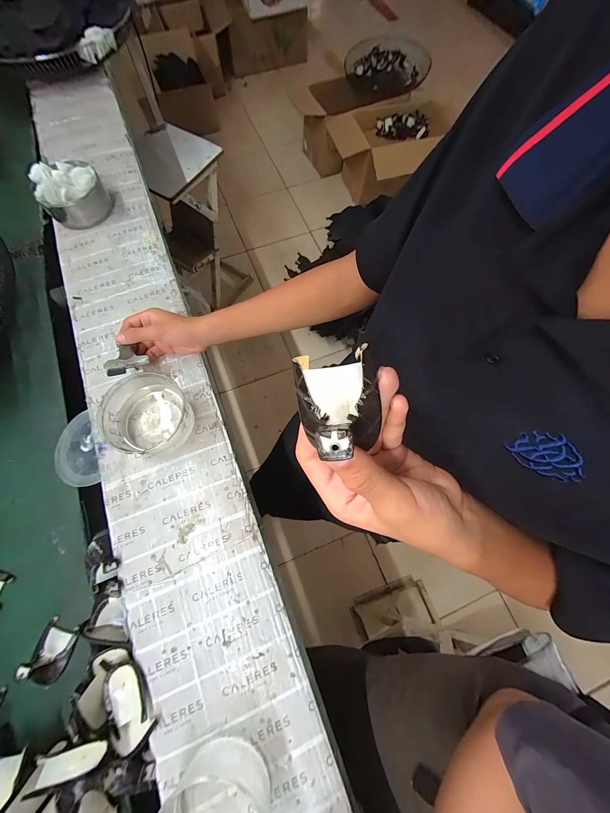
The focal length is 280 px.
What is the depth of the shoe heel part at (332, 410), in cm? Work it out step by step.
Edges: (308, 357), (328, 462)
Real size ≈ 5.6 cm
Size in pixels = √((328 - 308)² + (462 - 357)²) = 107 px
Depth = focal length · real size / size in pixels = 280 · 5.6 / 107 = 14.7 cm
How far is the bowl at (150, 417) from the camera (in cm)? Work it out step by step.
Edges: (96, 415), (194, 415)
Real size ≈ 14.7 cm
Size in pixels = 194 - 96 = 98 px
Depth = focal length · real size / size in pixels = 280 · 14.7 / 98 = 42.0 cm
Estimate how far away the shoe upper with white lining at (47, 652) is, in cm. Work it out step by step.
Edges: (58, 619), (15, 681)
Real size ≈ 9.4 cm
Size in pixels = √((58 - 15)² + (681 - 619)²) = 75 px
Depth = focal length · real size / size in pixels = 280 · 9.4 / 75 = 35.1 cm
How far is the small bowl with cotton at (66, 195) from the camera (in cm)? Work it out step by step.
Edges: (34, 196), (111, 196)
Real size ≈ 15.0 cm
Size in pixels = 111 - 34 = 77 px
Depth = focal length · real size / size in pixels = 280 · 15.0 / 77 = 54.5 cm
